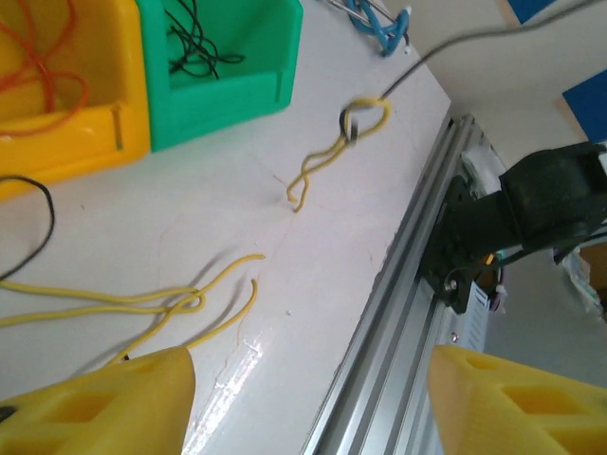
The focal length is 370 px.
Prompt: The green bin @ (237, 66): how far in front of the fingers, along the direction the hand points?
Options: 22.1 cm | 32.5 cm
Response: 22.1 cm

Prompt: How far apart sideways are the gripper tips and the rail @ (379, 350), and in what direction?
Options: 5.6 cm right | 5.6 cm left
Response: 5.6 cm right

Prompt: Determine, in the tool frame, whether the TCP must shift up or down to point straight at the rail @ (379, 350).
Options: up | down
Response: down

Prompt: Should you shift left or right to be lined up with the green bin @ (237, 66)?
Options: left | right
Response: left

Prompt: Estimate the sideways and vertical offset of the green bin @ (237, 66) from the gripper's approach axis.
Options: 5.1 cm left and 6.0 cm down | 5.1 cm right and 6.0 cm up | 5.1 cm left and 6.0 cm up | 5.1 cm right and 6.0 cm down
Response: 5.1 cm left and 6.0 cm up

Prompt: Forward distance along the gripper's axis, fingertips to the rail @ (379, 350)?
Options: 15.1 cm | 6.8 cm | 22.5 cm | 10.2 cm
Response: 15.1 cm

